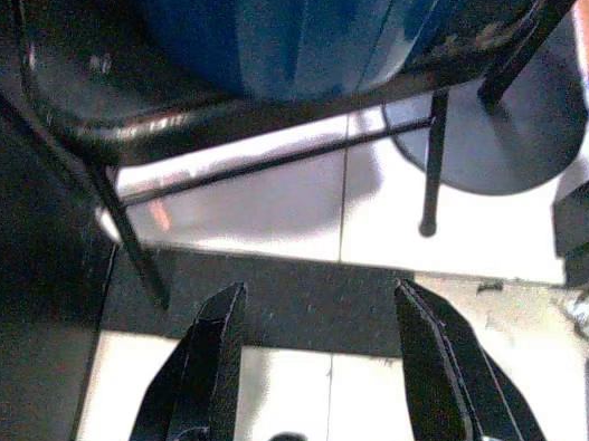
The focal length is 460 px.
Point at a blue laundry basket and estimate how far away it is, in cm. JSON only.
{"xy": [269, 36], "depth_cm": 26.3}
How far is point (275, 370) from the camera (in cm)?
65.6
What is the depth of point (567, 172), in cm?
71.6
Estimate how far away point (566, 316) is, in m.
0.678
